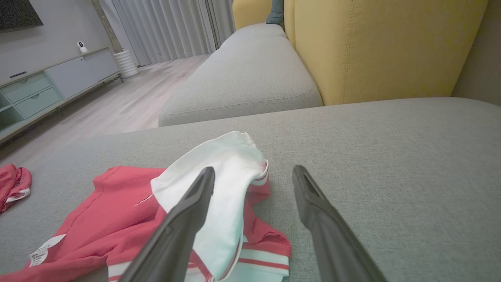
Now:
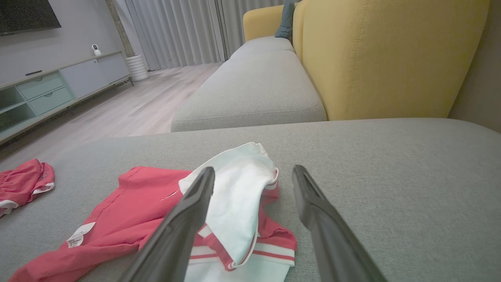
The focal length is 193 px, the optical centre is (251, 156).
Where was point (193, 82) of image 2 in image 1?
[184, 76]
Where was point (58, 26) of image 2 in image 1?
[40, 23]
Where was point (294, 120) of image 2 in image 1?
[287, 108]
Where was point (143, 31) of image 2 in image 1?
[129, 25]
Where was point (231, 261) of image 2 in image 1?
[210, 275]
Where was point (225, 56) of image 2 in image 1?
[216, 47]
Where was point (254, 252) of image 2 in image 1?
[242, 261]
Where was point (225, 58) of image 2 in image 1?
[216, 48]
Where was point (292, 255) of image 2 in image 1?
[285, 263]
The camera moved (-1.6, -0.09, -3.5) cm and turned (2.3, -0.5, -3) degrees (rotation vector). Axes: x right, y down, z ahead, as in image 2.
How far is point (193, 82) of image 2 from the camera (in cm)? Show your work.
In image 1: (184, 76)
Lens distortion: small
Corrected for the turn = (184, 76) rotated by (-2.3, 0.5, 3) degrees = (191, 82)
Disparity in x = 191 - 193 = -2 px, too small to triangulate
Depth ~ 253.1 cm
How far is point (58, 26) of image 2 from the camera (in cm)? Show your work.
In image 1: (40, 23)
Lens distortion: too large to triangulate
Depth ~ 204.5 cm
